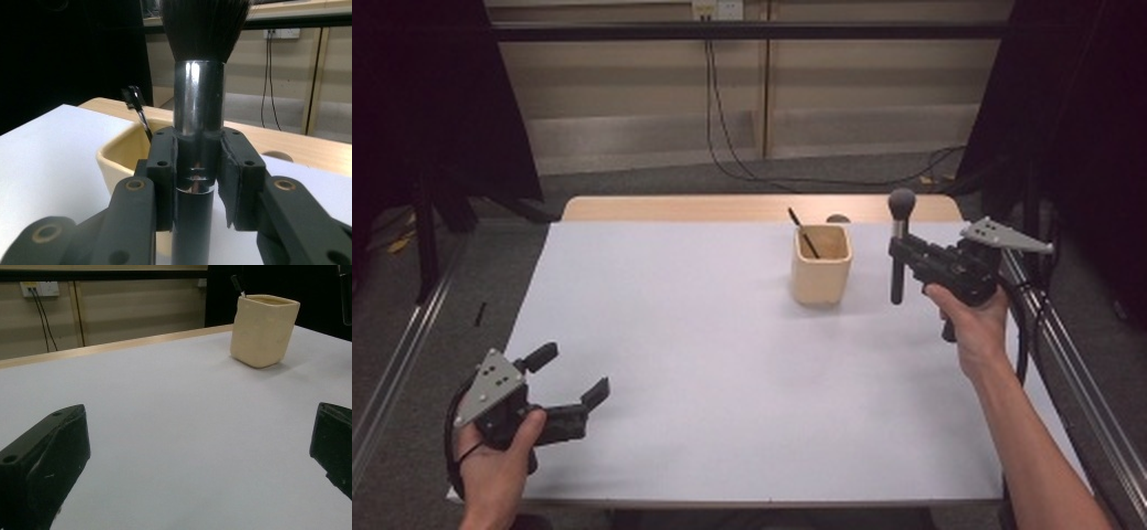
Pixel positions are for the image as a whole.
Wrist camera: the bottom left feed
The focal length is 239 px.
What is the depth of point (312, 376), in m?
0.408
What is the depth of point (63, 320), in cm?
135.3
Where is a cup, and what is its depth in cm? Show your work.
Location: (263, 330)
Opposite edges: (233, 325), (289, 337)
Size in the image = √((289 − 233)² + (337 − 325)²) = 57 px
Actual size ≈ 9.6 cm
Distance = focal length × actual size / size in the image = 239 × 9.6 / 57 = 40.3 cm
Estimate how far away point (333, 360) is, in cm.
47.4
